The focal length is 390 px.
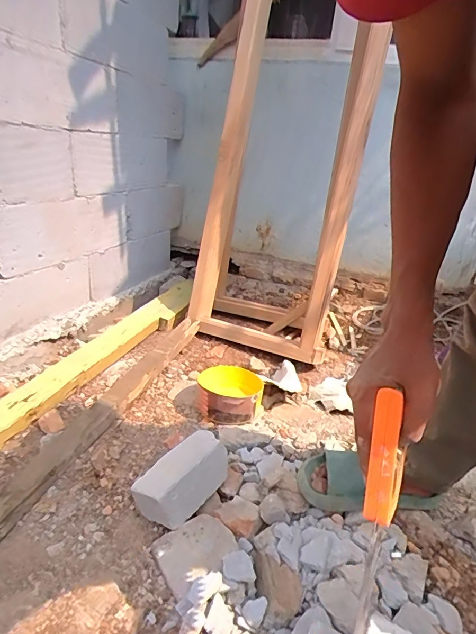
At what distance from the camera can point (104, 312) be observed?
153.2 centimetres

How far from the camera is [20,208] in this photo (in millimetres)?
1113

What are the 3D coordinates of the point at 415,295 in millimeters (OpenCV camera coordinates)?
(174, -21, 384)

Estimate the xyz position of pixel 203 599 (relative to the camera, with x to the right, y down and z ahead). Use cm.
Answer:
(-5.1, 41.8, 57.9)

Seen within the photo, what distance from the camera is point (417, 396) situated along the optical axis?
0.356m

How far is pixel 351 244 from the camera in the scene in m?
1.812

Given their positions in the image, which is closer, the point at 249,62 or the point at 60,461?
the point at 60,461

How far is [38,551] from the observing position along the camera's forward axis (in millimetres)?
675

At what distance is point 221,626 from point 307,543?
196mm

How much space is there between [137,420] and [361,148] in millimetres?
1040

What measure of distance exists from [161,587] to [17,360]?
82.2cm

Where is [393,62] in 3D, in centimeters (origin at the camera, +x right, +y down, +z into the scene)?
(59.3, -96.8, 149.7)

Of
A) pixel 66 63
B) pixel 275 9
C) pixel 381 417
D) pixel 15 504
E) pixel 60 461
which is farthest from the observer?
pixel 275 9

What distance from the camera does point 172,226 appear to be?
6.420 ft

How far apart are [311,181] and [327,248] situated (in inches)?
28.47

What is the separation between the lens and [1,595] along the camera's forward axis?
0.616 m

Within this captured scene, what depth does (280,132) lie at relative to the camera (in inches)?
67.76

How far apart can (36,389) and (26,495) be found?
0.325 metres

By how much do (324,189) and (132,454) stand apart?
1459 millimetres

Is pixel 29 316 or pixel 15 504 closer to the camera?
pixel 15 504

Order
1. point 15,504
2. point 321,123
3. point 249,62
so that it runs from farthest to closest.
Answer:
point 321,123 > point 249,62 > point 15,504

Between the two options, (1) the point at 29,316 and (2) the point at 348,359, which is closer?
(1) the point at 29,316

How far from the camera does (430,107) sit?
1.202ft
